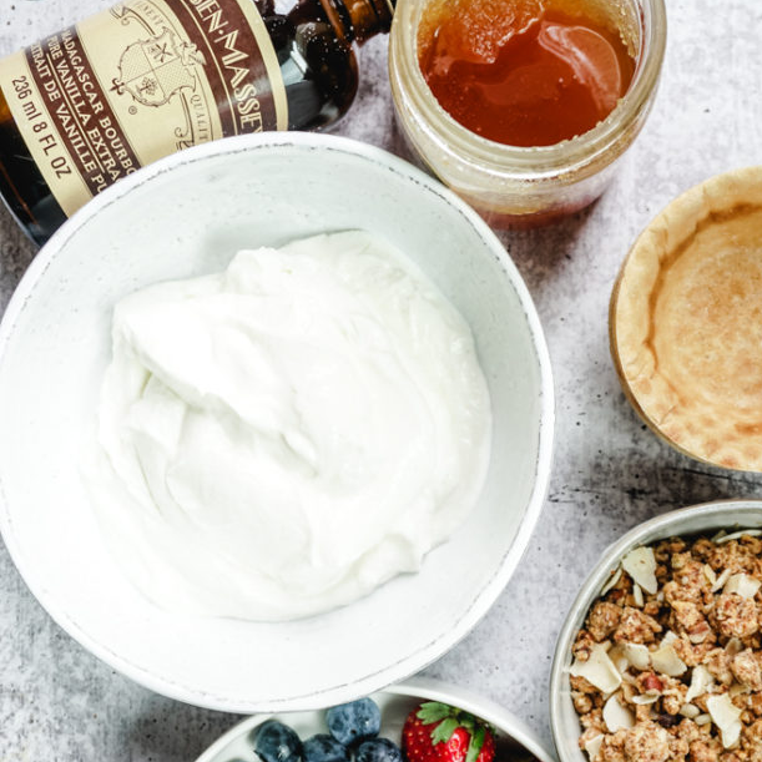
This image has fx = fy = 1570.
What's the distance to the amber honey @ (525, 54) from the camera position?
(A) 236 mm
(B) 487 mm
(B) 487 mm
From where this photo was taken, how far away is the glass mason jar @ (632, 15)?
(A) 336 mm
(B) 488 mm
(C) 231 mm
(B) 488 mm
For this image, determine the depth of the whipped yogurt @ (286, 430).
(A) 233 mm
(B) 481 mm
(B) 481 mm
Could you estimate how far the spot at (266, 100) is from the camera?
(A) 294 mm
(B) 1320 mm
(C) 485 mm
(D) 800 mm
(C) 485 mm
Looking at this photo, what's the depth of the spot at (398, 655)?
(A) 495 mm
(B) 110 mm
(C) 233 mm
(A) 495 mm
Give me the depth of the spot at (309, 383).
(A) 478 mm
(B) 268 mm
(A) 478 mm
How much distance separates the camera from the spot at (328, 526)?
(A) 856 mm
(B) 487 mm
(B) 487 mm
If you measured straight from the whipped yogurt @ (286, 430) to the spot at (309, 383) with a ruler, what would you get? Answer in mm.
16 mm
